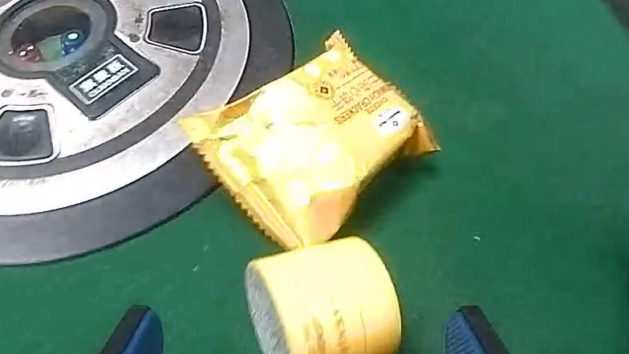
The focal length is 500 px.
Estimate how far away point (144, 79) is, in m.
0.20
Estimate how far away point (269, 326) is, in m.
0.13
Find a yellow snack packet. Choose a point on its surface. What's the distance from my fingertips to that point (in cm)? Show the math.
Where the fingertips would meet: at (302, 311), depth: about 13.1 cm
Yellow snack packet: at (295, 150), depth: about 15.9 cm
Forward = object depth - fingertip depth = 15.9 - 13.1 = 2.8 cm
Right of the fingertips: about -0.2 cm
Down from the fingertips: about -4.5 cm
Total distance = sqrt(forward^2 + right^2 + down^2) = sqrt(2.8^2 + (-0.2)^2 + (-4.5)^2) = 5.3 cm
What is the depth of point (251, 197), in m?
0.16
